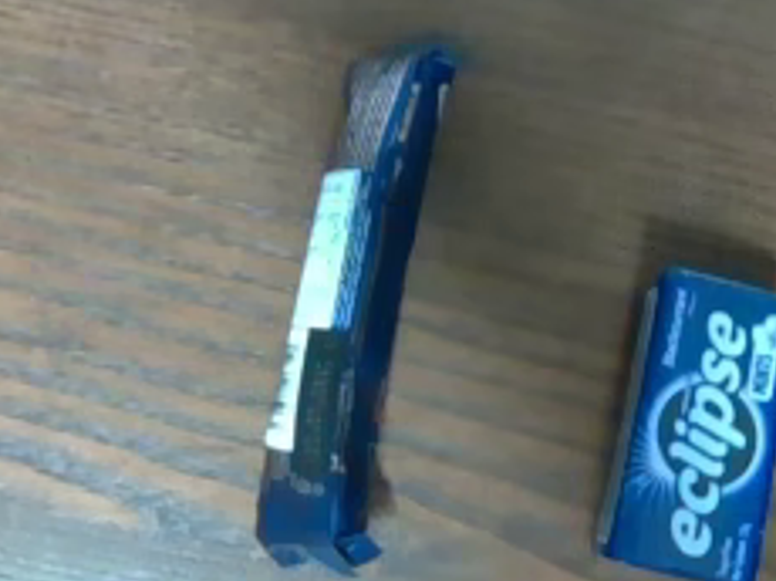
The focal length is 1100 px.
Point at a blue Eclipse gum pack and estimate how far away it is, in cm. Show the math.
Position in the image: (679, 525)
Endpoints: (672, 573), (733, 286)
Span in pixels = √((733 − 672)² + (573 − 286)²) = 293 px
Actual span ≈ 7.5 cm
Distance = focal length × actual span / span in pixels = 1100 × 7.5 / 293 = 28.2 cm
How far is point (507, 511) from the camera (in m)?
0.295
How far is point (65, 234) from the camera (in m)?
0.301
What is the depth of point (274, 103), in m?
0.313
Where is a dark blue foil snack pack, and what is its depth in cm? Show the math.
Position in the image: (322, 437)
Endpoints: (313, 559), (391, 55)
Span in pixels = √((391 − 313)² + (559 − 55)²) = 510 px
Actual span ≈ 13.2 cm
Distance = focal length × actual span / span in pixels = 1100 × 13.2 / 510 = 28.5 cm
